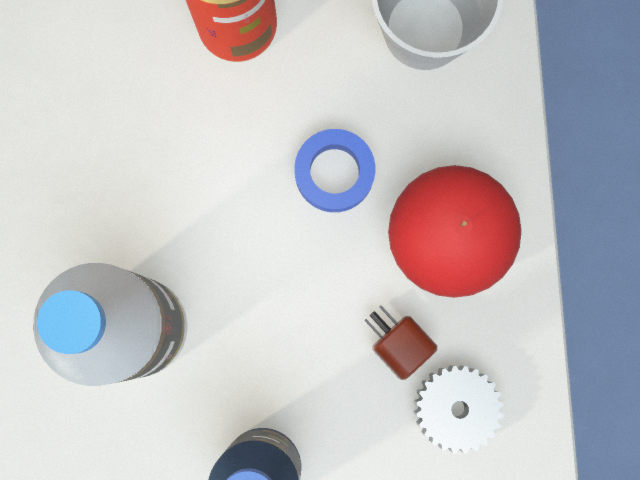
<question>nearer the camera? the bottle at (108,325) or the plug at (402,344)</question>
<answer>The bottle.</answer>
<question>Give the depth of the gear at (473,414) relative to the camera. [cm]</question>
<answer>68.7 centimetres.</answer>
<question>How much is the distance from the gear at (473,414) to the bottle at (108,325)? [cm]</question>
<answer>25.7 centimetres.</answer>
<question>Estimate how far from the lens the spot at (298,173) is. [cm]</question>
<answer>70.5 centimetres.</answer>
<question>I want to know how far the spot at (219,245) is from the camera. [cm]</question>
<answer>72.0 centimetres.</answer>
